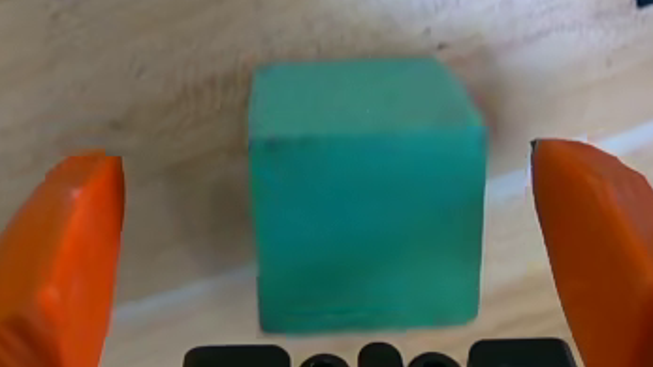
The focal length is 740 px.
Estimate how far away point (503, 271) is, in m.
0.180
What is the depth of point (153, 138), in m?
0.165
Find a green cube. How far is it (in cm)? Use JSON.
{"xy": [362, 192], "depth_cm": 12.5}
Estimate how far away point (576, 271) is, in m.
0.123
